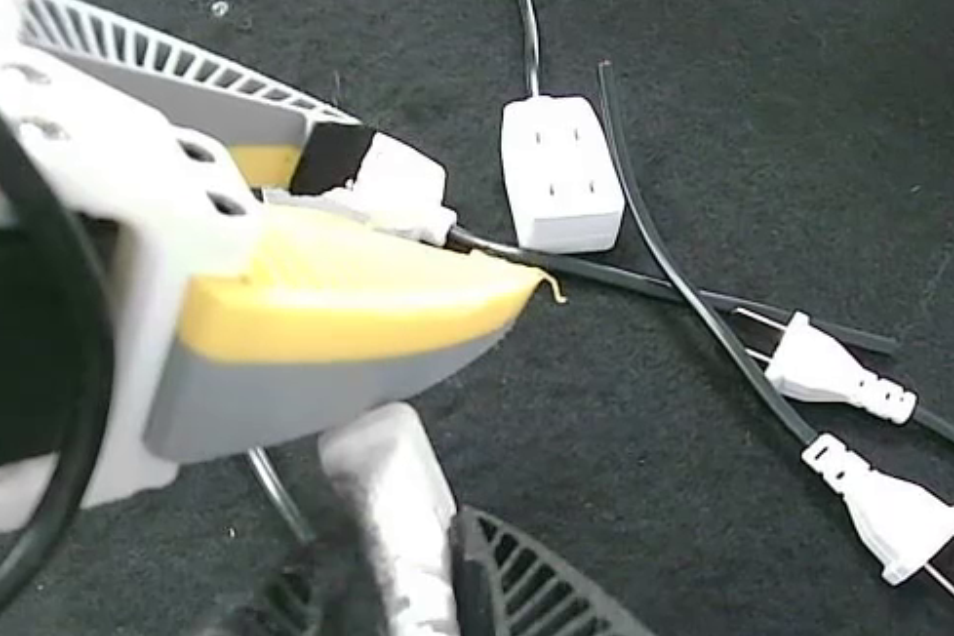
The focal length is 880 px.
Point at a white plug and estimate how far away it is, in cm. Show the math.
Location: (810, 365)
Opposite edges: (798, 398), (838, 343)
Span in pixels = sqrt((838 - 798)^2 + (398 - 343)^2) = 68 px
Physical span: about 1.9 cm
Distance = focal length * physical span / span in pixels = 880 * 1.9 / 68 = 24.6 cm
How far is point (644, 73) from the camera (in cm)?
30.7
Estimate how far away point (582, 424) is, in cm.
23.5
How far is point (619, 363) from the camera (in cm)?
24.5
